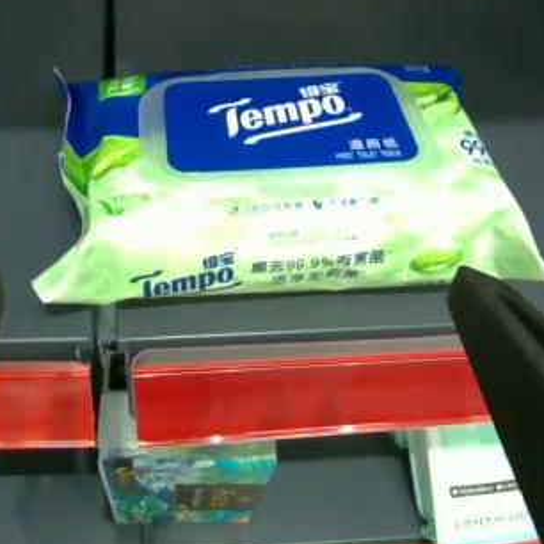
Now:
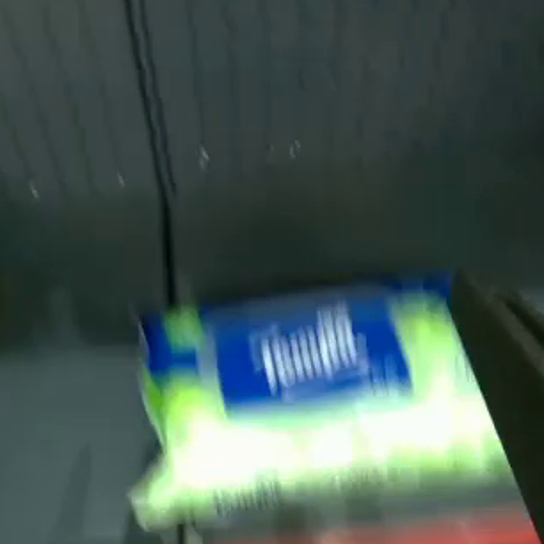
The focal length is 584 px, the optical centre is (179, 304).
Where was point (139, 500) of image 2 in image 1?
[43, 294]
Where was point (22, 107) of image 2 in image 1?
out of view
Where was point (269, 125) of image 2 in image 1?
out of view
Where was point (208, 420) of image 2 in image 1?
[146, 181]
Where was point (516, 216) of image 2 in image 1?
[519, 44]
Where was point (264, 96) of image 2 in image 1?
out of view
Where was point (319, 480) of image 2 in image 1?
[283, 265]
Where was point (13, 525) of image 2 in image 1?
out of view
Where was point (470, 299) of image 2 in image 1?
on the gripper
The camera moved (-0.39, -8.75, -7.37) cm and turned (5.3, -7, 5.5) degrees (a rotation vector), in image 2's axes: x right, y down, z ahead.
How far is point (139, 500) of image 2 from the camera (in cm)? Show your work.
Same point in image 1: (43, 294)
Lens distortion: small
Without the rotation = (43, 294) rotated by (-5.3, 7, -5.5) degrees = (118, 357)
Disparity in y = 357 - 500 = -143 px
Pixels from centre = 357 - 304 = 53 px
Depth = (focal length · move down - pixels from centre · move ahead) / disparity = (584 · (-8.75) - 53 · (-7.37)) / (-143) = (-5110 - (-390.61)) / (-143) = -4719.39 / (-143) = 33.0 cm
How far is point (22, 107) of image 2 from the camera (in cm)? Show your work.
Same point in image 1: out of view, so can't triangulate
Depth by eye ≈ 41.1 cm
